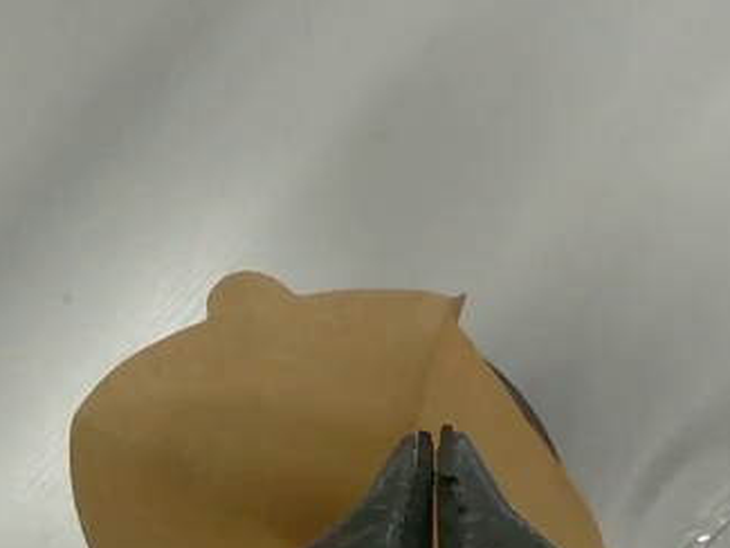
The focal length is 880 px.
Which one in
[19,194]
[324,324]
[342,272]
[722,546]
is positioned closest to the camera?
[324,324]

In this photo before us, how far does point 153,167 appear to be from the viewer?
18.37 inches

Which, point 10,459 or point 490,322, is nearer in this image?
point 490,322

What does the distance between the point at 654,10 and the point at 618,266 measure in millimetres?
131

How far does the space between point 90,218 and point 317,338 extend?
1.040 ft

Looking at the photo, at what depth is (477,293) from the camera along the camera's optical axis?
417 mm

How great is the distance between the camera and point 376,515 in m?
0.103

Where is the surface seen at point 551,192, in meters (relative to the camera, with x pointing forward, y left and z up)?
(0.420, -0.090, 0.039)

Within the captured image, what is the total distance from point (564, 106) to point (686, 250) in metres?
0.092

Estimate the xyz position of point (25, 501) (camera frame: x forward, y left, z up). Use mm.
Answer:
(442, 165, -112)

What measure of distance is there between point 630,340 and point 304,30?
228mm

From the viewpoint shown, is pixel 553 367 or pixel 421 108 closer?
pixel 553 367

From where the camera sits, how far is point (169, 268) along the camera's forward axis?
1.485ft

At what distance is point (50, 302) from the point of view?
46.2cm

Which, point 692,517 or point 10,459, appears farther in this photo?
point 10,459

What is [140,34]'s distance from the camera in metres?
0.485

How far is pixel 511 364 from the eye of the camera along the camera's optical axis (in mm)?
406

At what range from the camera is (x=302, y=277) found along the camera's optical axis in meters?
0.436

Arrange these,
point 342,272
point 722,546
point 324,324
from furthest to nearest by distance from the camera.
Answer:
1. point 342,272
2. point 722,546
3. point 324,324

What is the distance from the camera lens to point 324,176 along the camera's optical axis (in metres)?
0.446

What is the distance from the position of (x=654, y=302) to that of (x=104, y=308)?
0.885ft

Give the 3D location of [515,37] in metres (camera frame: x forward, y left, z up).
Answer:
(0.441, -0.076, 0.118)

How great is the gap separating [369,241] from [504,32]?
12.5 cm
